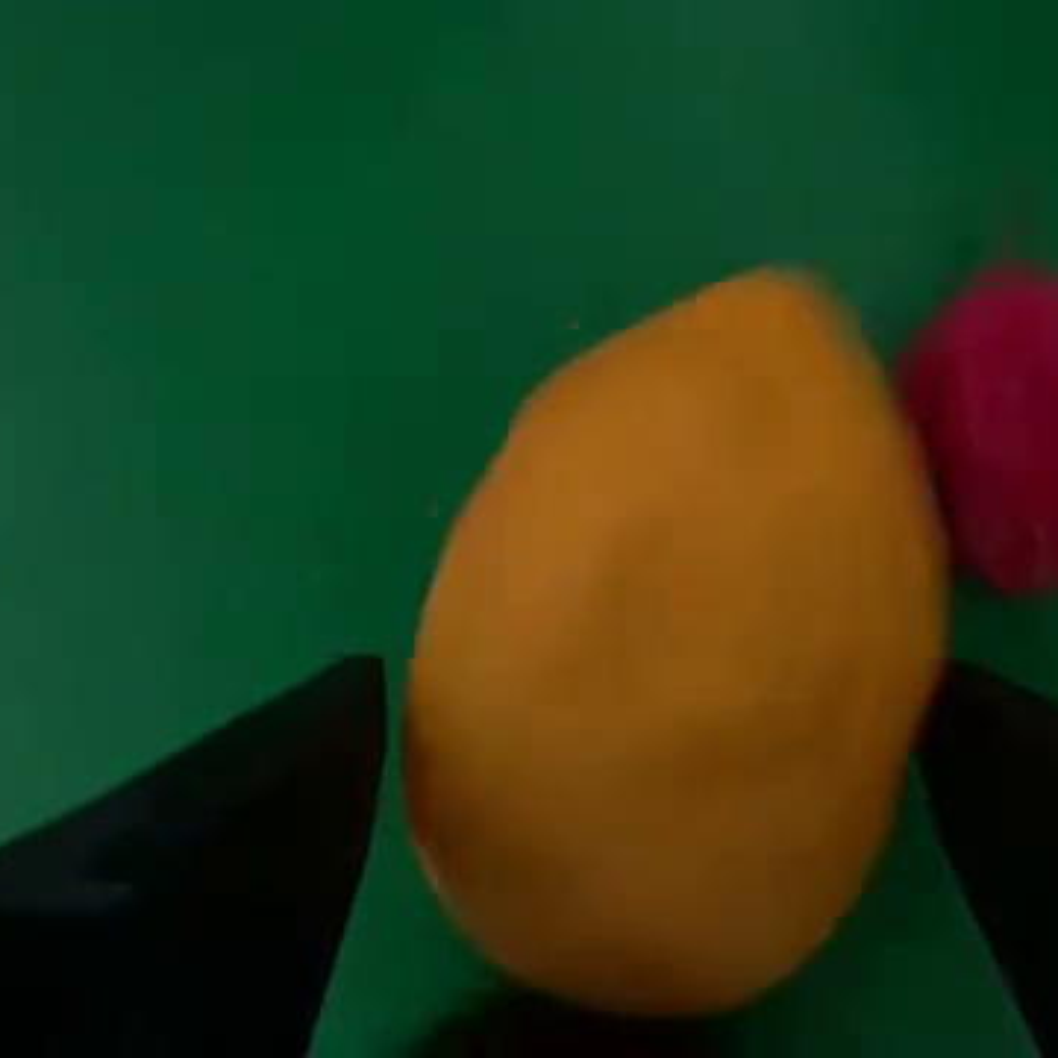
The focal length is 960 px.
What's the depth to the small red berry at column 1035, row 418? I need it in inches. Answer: 4.2
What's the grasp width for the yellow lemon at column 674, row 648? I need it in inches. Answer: 2.1
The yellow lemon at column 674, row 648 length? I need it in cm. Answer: 8.1
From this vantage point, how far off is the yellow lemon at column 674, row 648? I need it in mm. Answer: 87
